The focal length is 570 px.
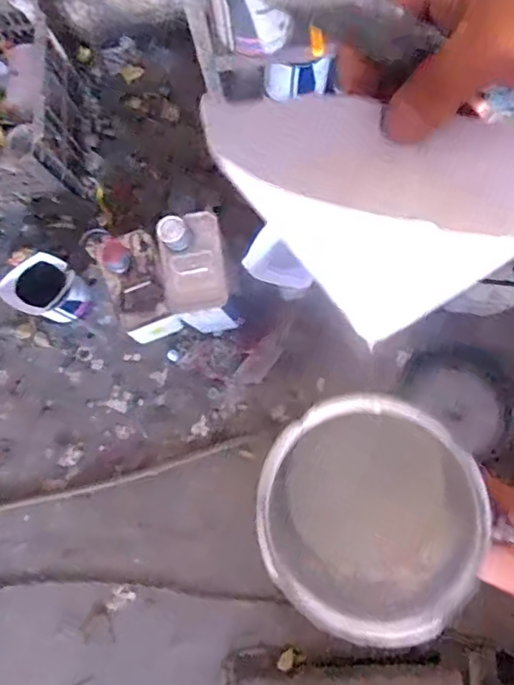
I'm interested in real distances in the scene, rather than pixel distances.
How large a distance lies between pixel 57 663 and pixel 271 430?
0.64m

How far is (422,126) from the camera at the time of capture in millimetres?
234

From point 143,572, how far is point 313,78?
101.5 centimetres

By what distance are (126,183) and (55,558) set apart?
0.81 m

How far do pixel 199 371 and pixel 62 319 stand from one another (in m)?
0.32

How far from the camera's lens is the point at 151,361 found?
1.21 meters

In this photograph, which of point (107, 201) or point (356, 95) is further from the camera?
point (107, 201)

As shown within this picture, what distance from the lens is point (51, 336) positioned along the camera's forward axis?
4.022 ft

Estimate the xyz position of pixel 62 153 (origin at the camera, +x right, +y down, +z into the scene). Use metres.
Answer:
(-0.394, -0.392, 1.119)

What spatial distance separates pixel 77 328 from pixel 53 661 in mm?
679

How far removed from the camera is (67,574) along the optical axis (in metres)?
1.23

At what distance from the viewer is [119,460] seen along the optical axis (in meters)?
1.21

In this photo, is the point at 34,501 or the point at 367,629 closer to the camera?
the point at 367,629

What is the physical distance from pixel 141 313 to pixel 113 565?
22.81 inches

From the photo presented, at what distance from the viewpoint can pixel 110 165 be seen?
123.5cm

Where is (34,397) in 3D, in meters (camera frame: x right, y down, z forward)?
(-0.472, 0.105, 1.230)

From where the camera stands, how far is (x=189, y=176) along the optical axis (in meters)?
1.28

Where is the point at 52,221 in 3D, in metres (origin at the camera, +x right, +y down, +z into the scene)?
(-0.450, -0.277, 1.232)

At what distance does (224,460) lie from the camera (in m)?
1.21

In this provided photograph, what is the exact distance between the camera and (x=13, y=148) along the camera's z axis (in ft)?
3.61
